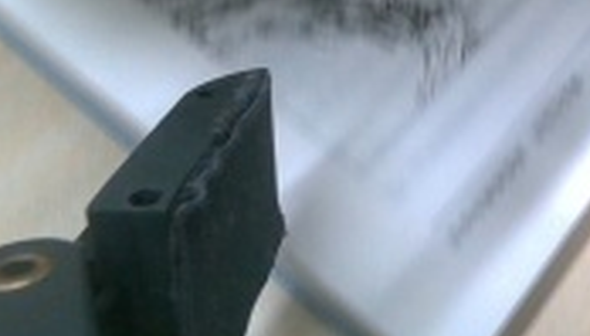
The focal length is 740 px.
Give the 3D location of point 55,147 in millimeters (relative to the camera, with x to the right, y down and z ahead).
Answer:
(-45, -4, 151)

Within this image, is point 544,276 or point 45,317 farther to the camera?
point 544,276

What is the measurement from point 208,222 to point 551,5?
0.355ft

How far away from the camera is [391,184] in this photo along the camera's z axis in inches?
5.63

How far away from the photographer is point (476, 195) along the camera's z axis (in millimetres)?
141

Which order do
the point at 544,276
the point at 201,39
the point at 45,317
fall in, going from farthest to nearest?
the point at 201,39 > the point at 544,276 > the point at 45,317

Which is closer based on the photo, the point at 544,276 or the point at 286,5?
the point at 544,276

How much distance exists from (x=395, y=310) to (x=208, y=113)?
0.061 m

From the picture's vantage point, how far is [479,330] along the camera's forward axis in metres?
0.132

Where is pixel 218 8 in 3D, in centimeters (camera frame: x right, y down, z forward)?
(-1.6, -3.4, 16.0)

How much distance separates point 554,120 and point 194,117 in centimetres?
8.5

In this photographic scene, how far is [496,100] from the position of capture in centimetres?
14.7

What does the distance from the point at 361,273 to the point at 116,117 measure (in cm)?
5.7

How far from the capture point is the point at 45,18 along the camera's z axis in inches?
6.37

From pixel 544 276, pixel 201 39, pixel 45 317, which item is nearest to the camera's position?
pixel 45 317

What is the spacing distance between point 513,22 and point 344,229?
0.058 m

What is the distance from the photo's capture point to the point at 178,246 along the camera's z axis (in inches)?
2.82

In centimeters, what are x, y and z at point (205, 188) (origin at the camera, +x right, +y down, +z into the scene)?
(-0.9, 0.2, 7.7)

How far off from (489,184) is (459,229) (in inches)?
0.43

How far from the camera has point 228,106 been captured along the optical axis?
92mm

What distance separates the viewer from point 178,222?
7.2cm

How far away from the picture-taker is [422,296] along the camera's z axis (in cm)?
13.5
